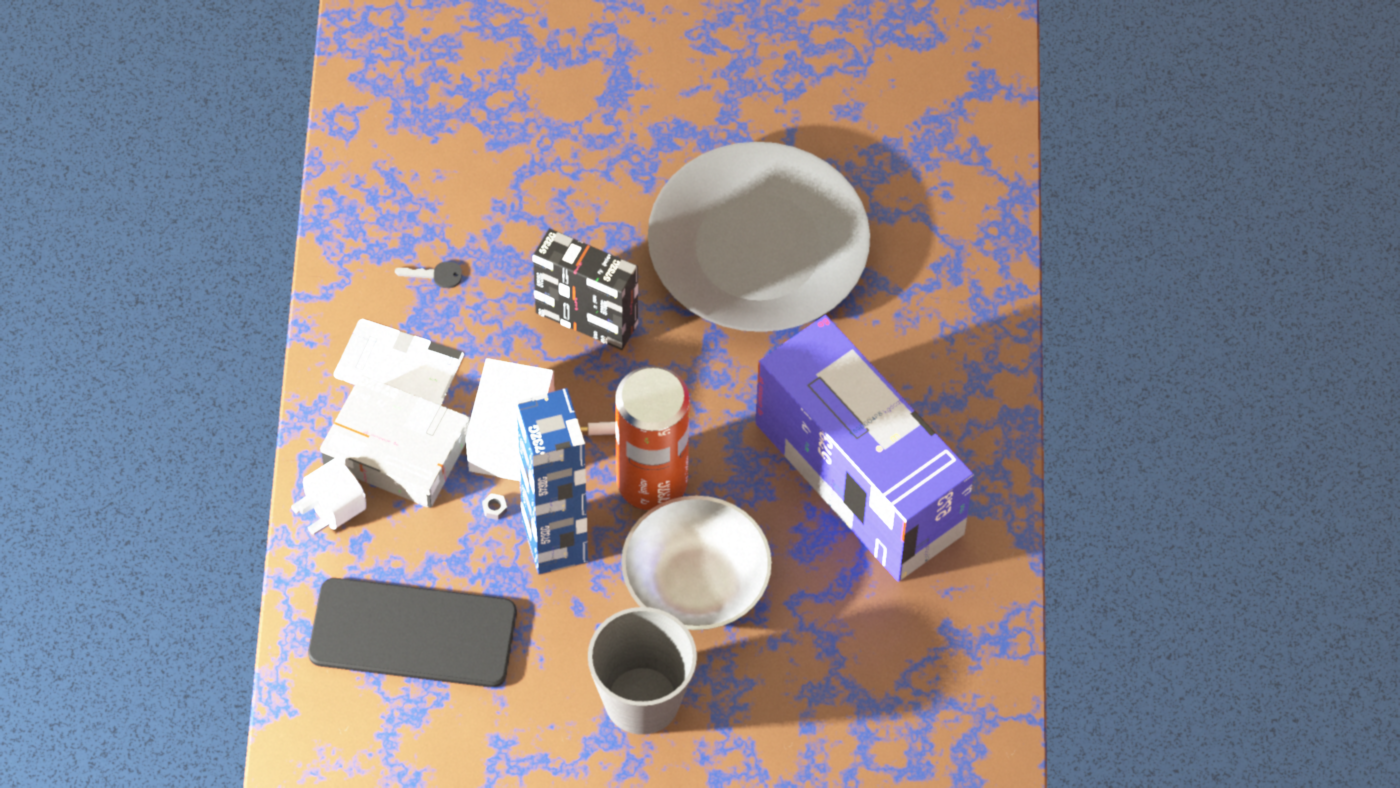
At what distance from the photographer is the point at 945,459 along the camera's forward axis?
286.9 centimetres

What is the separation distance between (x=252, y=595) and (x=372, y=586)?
94.8cm

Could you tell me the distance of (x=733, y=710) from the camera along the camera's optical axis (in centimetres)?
287.7

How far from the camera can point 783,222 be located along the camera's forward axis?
3076 millimetres

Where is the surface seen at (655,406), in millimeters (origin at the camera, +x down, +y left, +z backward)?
(9, 32, -2846)

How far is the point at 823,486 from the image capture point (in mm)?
2946

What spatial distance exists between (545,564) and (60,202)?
1.301 metres

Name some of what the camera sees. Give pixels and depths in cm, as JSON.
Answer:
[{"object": "key", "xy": [438, 274], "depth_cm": 304.9}, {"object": "nut", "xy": [494, 500], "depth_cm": 295.3}]

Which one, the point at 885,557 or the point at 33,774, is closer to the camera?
the point at 885,557

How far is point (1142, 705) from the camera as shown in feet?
12.448

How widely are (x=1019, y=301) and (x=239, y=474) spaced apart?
111.6 centimetres

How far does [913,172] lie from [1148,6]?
1.153 metres

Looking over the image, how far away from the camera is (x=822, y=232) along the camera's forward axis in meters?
3.070

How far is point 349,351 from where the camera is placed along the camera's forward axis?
3.018 m

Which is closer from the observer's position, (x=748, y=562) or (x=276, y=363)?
(x=748, y=562)

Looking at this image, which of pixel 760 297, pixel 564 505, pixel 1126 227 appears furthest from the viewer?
pixel 1126 227

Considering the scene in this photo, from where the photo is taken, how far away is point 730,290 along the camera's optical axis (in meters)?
3.045

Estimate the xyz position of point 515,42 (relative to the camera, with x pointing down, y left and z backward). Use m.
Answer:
(-0.280, 0.147, -3.159)
